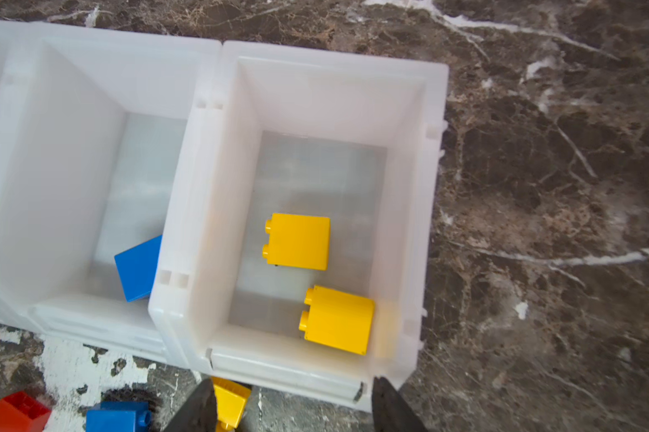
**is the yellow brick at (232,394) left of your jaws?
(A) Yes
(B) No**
(A)

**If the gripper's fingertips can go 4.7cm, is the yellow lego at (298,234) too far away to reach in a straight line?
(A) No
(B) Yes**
(B)

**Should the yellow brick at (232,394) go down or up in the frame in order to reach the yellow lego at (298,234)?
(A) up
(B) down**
(A)

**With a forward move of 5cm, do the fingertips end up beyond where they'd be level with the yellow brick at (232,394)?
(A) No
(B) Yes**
(A)

